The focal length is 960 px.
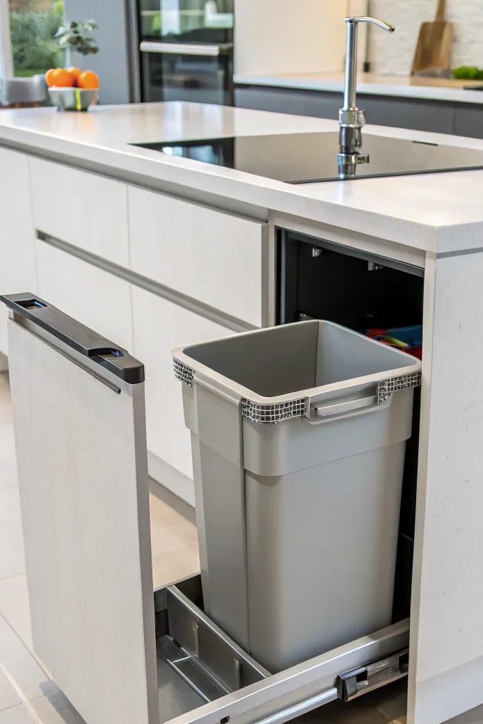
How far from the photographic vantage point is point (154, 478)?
2.54 m

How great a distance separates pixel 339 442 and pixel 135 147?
43.5 inches

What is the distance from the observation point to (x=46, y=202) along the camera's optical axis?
2.70m

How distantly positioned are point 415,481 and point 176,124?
1.49m

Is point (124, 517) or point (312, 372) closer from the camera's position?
point (124, 517)

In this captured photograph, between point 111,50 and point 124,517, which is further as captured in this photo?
point 111,50

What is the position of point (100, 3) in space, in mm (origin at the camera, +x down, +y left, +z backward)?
(-2147, 843, -5745)

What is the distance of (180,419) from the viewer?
219cm

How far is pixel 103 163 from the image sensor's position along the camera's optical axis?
2329 mm

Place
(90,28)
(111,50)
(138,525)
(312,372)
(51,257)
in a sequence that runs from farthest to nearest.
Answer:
(111,50) → (90,28) → (51,257) → (312,372) → (138,525)

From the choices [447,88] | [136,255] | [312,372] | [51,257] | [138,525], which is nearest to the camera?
[138,525]

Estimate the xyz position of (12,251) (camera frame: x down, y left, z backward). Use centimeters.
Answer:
(-35, 72, -302)

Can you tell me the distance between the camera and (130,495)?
46.2 inches

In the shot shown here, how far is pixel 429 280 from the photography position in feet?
4.44

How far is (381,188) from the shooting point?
1.67m

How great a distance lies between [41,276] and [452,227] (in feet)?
5.76

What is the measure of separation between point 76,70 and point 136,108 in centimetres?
24

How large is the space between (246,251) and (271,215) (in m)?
0.10

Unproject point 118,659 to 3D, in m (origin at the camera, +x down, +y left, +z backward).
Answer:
(0.41, 0.17, -1.32)

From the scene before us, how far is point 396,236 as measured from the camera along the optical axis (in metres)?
1.41

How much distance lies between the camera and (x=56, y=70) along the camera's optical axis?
311 centimetres

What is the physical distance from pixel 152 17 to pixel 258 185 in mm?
3999

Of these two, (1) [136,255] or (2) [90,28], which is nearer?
(1) [136,255]
